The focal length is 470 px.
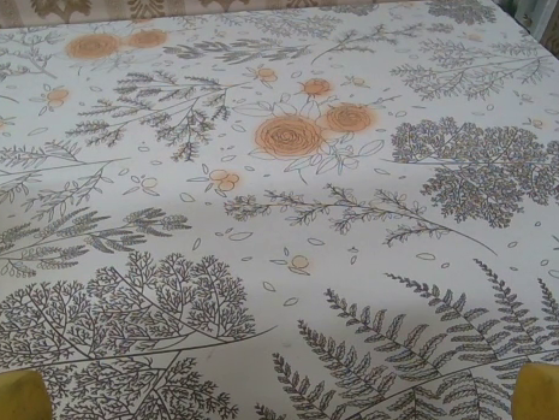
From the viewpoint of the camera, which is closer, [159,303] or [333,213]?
[159,303]

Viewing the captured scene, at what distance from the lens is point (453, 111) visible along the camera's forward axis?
29.9cm

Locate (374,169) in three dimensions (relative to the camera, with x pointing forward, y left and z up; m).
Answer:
(0.261, -0.053, 0.023)

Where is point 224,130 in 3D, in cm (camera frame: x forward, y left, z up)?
(28.3, 3.3, 4.8)

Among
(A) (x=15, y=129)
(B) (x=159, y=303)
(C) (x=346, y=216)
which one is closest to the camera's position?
(B) (x=159, y=303)

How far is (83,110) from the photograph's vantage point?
0.970 feet

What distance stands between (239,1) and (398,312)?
337 millimetres

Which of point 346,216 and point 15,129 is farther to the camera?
point 15,129

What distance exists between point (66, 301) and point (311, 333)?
4.16 inches

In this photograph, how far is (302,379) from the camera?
178 mm

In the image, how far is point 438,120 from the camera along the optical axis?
0.957 feet

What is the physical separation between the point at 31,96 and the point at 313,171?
195 millimetres

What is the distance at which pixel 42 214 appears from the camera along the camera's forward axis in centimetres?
23.4

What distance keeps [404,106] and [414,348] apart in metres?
0.169

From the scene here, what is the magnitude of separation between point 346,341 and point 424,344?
0.103 feet

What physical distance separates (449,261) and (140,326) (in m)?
0.140

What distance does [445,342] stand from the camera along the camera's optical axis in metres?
0.189

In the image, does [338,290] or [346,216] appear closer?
[338,290]

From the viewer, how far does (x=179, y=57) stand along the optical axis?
34.2 cm

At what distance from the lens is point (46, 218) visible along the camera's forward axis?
23.2 centimetres

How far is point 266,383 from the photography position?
177 millimetres

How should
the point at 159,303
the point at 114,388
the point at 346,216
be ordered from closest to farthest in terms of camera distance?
the point at 114,388, the point at 159,303, the point at 346,216

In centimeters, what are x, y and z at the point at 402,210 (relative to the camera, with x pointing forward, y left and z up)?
(24.0, -6.2, 0.0)
